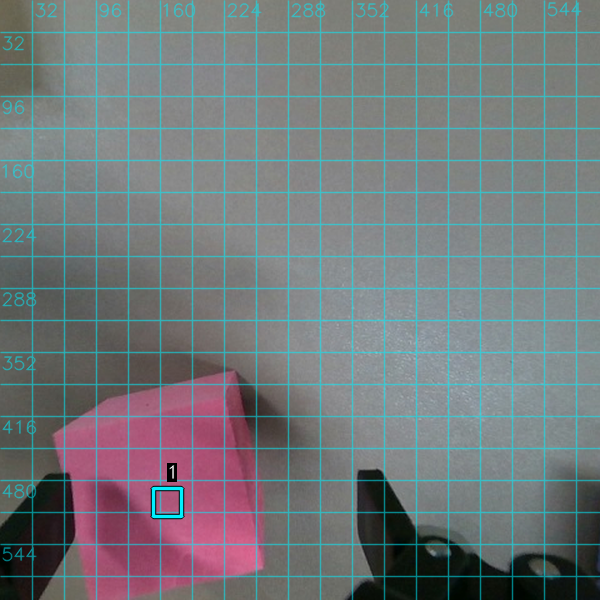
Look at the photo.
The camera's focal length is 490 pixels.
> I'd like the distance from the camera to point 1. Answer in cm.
16
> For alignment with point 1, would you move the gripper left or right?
left
